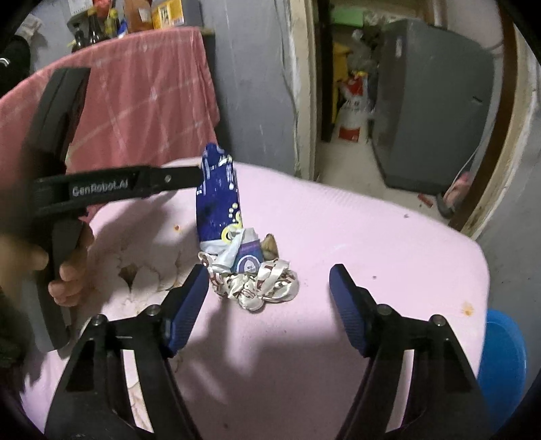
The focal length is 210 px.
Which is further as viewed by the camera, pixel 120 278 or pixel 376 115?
pixel 376 115

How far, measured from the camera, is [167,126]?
362mm

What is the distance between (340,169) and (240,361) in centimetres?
114.3

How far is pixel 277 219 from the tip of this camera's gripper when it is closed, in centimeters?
6.4

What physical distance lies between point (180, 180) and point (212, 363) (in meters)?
0.126

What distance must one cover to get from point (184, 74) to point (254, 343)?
48.8 centimetres

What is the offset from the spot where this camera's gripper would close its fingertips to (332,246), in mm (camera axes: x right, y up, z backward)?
(50, 12, -25)

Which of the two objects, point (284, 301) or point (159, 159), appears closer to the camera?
point (284, 301)

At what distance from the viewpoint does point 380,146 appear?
997 mm

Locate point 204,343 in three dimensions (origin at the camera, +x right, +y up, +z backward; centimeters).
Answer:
(-4.0, -8.1, -11.0)

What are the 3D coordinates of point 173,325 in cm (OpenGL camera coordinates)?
(-3.6, -4.2, -6.6)

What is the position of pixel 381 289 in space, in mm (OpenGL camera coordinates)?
(79, -51, -120)

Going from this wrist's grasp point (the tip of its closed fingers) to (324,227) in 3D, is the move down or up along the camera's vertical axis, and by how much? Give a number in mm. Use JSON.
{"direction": "up", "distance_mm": 26}

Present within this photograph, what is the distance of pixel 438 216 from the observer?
76.2 centimetres

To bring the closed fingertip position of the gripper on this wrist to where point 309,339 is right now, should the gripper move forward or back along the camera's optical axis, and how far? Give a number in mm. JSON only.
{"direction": "back", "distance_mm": 22}

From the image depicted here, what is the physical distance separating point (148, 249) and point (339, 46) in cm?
146.0

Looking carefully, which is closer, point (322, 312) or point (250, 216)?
point (322, 312)

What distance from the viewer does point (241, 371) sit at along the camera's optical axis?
95 millimetres

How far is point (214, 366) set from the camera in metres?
0.098

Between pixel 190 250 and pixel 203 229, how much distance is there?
0.022m

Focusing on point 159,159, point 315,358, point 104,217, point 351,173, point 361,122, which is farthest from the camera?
point 361,122

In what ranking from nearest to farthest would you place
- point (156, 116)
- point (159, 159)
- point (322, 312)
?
point (322, 312) → point (156, 116) → point (159, 159)

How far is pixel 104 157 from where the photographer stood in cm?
25.0

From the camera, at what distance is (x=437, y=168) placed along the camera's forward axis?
0.736m

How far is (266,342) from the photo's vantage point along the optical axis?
10.9cm

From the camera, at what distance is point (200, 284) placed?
9.9 cm

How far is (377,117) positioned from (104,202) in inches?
53.42
